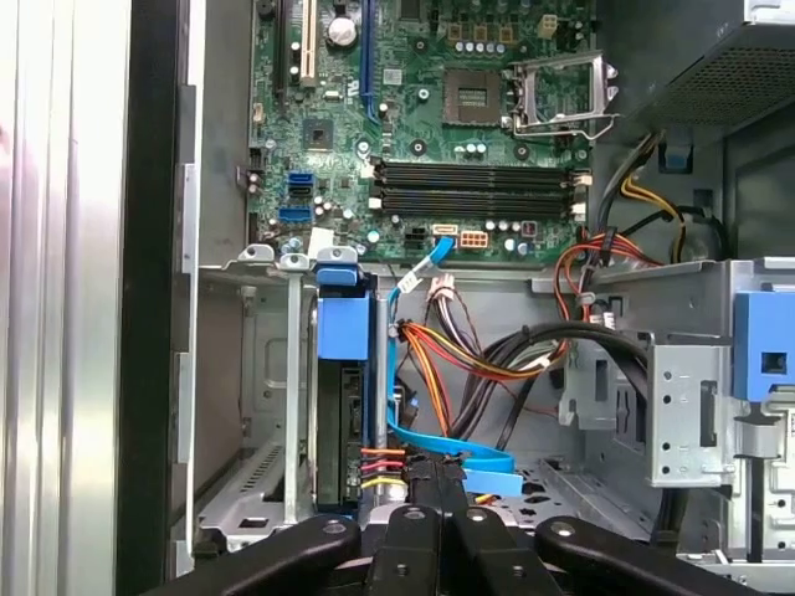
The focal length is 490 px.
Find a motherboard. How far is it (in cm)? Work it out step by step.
Pixel: (413, 124)
Edges: (250, 133), (578, 133)
Size in the image = 578 − 250 = 328 px
Physical size ≈ 23.1 cm
Depth = focal length × physical size / size in the image = 490 × 23.1 / 328 = 34.5 cm
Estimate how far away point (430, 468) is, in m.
0.165
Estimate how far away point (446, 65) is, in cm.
35.3
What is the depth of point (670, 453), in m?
0.207
